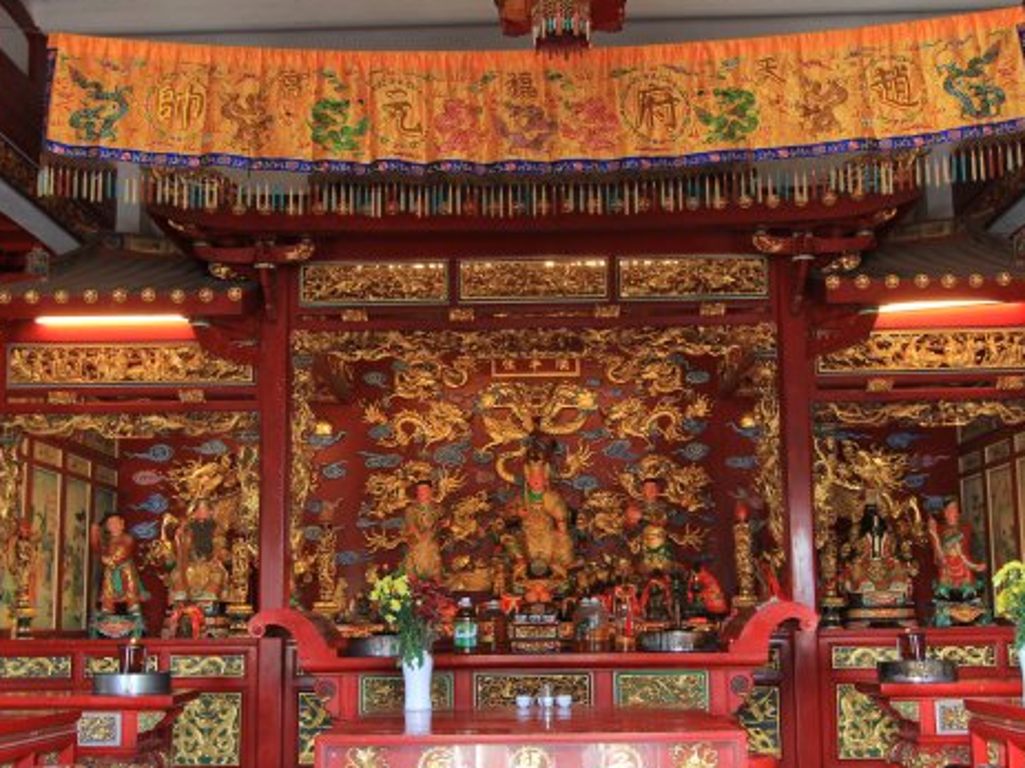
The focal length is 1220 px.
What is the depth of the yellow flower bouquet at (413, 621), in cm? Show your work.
Endpoints: (393, 570), (434, 652)
True size ≈ 33.1 cm
Size in pixels = √((434 − 393)² + (652 − 570)²) = 92 px
Depth = focal length × true size ÷ size in pixels = 1220 × 33.1 ÷ 92 = 438.9 cm
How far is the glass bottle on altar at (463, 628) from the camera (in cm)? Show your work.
Endpoints: (465, 596), (465, 653)
True size ≈ 30.6 cm
Size in pixels = 653 − 596 = 57 px
Depth = focal length × true size ÷ size in pixels = 1220 × 30.6 ÷ 57 = 654.9 cm
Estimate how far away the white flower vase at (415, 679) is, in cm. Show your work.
Endpoints: (421, 651), (421, 715)
True size ≈ 22.8 cm
Size in pixels = 715 − 651 = 64 px
Depth = focal length × true size ÷ size in pixels = 1220 × 22.8 ÷ 64 = 434.6 cm
